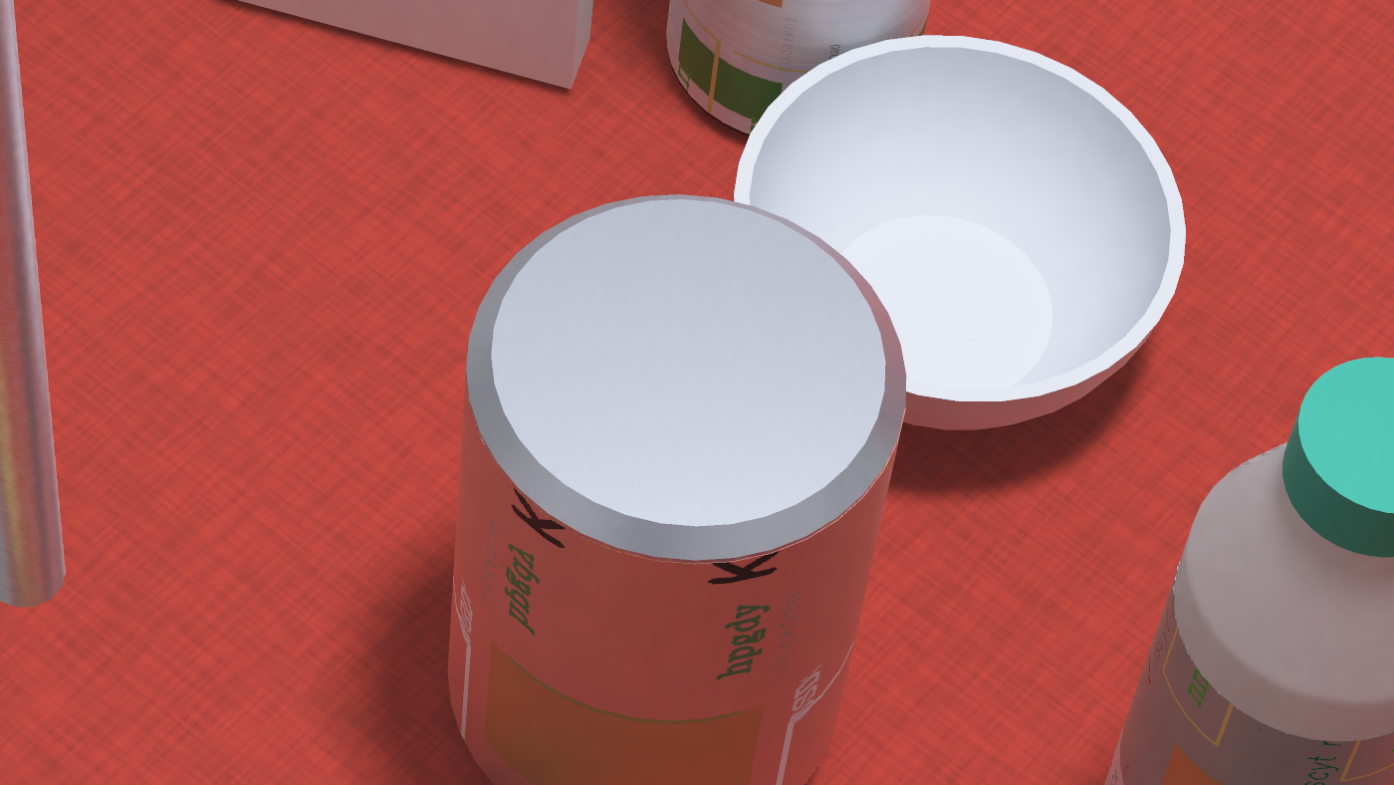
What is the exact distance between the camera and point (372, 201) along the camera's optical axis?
2.728ft

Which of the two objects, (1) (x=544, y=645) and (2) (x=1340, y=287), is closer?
(1) (x=544, y=645)

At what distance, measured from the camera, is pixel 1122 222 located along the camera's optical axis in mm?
818

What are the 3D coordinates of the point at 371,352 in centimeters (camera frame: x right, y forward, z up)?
(-6.4, 81.1, 0.8)

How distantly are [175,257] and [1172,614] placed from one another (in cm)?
23.1

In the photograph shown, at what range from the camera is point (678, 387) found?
67.9 centimetres

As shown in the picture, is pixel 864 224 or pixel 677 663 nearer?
pixel 677 663

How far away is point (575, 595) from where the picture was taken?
0.68 meters

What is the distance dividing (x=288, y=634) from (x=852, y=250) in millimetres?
143

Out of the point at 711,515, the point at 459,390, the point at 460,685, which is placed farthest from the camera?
the point at 459,390

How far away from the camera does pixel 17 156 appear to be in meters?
0.49

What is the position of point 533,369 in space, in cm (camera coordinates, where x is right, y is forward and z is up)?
(-2.7, 67.9, 0.4)

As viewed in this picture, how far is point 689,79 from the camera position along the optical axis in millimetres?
844

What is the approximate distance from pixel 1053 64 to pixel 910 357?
0.215 ft

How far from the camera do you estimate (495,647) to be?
0.72 m

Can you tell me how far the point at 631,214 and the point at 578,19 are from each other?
0.461ft

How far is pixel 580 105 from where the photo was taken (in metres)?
0.85

